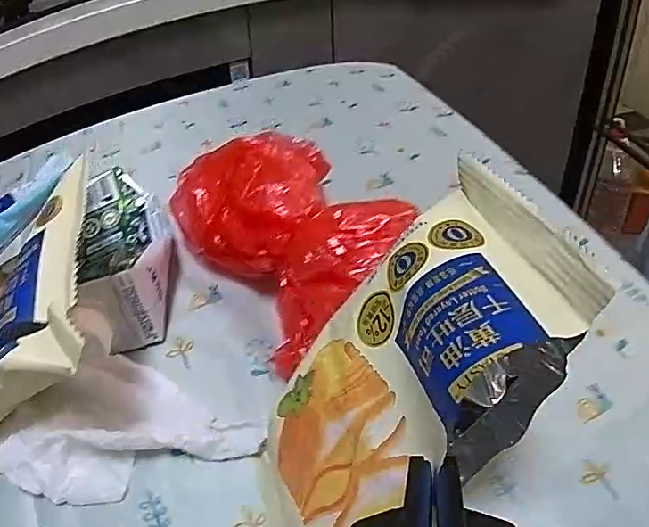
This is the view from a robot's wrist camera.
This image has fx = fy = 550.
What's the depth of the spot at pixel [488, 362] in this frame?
4.6 inches

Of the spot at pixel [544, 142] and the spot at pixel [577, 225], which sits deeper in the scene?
The spot at pixel [544, 142]

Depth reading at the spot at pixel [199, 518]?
7.7 inches

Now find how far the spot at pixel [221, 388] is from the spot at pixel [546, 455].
5.7 inches

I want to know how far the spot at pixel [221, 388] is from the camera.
9.5 inches

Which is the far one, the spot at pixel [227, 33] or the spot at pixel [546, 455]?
The spot at pixel [227, 33]

